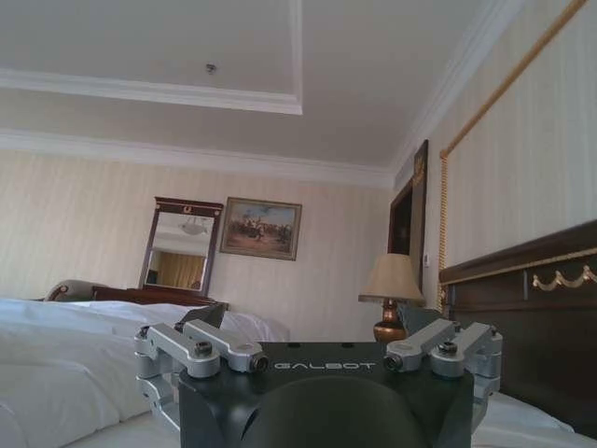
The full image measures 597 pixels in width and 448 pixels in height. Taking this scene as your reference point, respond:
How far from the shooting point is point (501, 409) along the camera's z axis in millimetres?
989

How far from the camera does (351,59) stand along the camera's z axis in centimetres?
236.2

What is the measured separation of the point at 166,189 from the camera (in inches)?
156.06

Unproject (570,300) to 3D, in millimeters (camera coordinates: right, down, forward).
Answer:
(764, 204, 1000)

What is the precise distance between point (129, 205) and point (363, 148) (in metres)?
2.54

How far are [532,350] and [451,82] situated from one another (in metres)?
1.79

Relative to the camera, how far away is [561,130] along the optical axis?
119.6cm

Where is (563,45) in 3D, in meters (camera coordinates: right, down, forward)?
(0.924, -0.621, 1.242)

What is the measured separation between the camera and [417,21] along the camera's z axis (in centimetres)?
201.0

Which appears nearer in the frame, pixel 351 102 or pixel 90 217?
pixel 351 102

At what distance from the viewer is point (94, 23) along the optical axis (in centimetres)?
247.0

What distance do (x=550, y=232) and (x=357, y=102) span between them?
193.9 cm

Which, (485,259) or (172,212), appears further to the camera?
(172,212)

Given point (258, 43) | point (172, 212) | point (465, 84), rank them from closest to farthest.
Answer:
point (465, 84)
point (258, 43)
point (172, 212)

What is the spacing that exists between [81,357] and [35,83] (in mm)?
3399

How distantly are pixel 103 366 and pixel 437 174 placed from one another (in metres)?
2.25

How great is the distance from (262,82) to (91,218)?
95.06 inches

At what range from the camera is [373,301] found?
242.0 cm

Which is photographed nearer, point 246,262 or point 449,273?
point 449,273

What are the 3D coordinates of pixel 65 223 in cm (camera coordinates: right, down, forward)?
(-245.4, -3.1, 390.4)

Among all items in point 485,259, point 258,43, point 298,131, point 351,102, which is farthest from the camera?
point 298,131

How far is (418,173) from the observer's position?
9.279ft

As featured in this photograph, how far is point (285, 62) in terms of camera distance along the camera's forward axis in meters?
2.64
